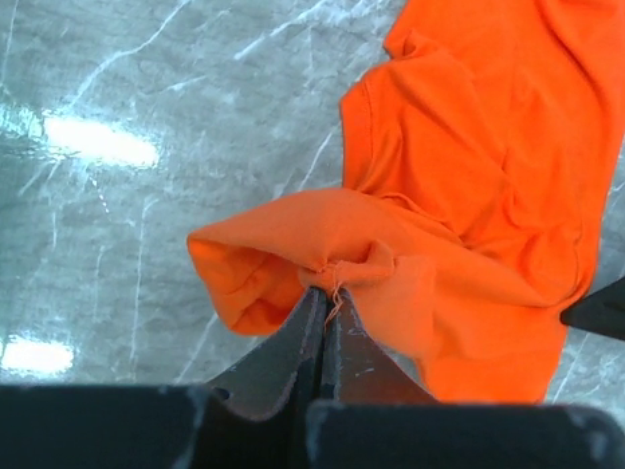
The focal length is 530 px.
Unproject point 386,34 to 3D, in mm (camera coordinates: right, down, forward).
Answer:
(53, -143, 371)

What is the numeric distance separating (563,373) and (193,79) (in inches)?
14.75

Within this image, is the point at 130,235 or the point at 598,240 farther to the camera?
the point at 598,240

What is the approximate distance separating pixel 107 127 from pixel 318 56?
142 mm

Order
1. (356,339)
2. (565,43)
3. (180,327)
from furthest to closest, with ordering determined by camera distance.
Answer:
(565,43), (180,327), (356,339)

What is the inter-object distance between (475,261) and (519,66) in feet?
0.522

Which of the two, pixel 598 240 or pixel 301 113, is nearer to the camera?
pixel 301 113

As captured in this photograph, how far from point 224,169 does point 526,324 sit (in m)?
0.249

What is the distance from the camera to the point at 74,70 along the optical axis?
310mm

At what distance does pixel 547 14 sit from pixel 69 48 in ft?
1.116

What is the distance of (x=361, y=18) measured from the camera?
1.195ft

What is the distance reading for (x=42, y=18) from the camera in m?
0.305

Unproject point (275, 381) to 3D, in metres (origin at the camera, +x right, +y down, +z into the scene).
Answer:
(-0.006, 0.023, 0.082)

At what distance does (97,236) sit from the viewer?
318 mm

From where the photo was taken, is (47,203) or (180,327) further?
(180,327)

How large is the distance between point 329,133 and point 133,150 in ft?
0.413

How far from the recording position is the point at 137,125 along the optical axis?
32.2 centimetres

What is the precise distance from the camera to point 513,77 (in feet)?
1.249

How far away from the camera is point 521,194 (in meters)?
0.389

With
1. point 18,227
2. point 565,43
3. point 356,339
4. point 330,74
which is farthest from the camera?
point 565,43

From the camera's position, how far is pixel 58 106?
1.013ft

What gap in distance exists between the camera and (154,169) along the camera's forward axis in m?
0.326

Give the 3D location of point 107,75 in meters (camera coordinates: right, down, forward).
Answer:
(-0.119, -0.093, 0.316)
